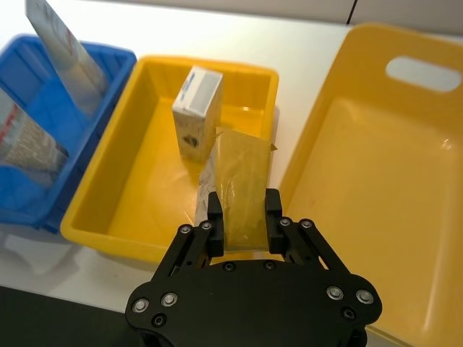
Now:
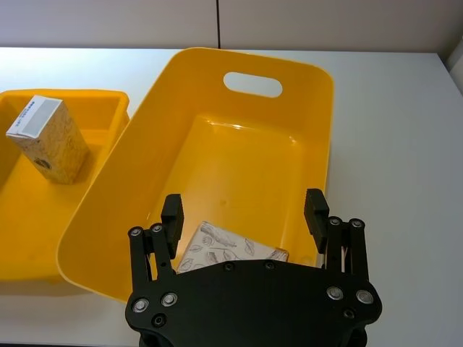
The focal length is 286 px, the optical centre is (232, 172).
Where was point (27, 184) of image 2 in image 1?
[159, 158]
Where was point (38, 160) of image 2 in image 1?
[188, 137]
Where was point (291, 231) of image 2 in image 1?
[450, 248]
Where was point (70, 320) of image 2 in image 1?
hidden
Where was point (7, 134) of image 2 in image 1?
[173, 108]
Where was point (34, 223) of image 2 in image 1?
[171, 201]
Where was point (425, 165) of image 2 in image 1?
out of view
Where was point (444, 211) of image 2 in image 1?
out of view
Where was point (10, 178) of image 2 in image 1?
[142, 150]
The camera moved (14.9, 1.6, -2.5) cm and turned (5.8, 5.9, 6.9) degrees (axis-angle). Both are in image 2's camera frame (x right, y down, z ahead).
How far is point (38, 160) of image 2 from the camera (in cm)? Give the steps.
Match in image 1: (188, 137)
Lens distortion: small
With the camera's turn undone = (188, 137) rotated by (-5.8, -5.9, -6.9) degrees = (155, 173)
Shift in x = 155 - 38 = 117 px
Pixels from centre = 155 - 232 = -77 px
Depth = (focal length * move right - pixels from centre * move ahead) / shift = (286 * 14.9 - (-77) * (-2.5)) / 117 = (4261.4 - 192.5) / 117 = 4068.9 / 117 = 34.8 cm
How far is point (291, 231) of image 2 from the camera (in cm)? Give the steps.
Match in image 1: (450, 248)
Lens distortion: small
With the camera's turn undone = (450, 248) rotated by (-5.8, -5.9, -6.9) degrees = (420, 249)
Shift in x = 420 - 291 = 129 px
Pixels from centre = 420 - 232 = 188 px
Depth = (focal length * move right - pixels from centre * move ahead) / shift = (286 * 14.9 - 188 * (-2.5)) / 129 = (4261.4 - (-470)) / 129 = 4731.4 / 129 = 36.7 cm
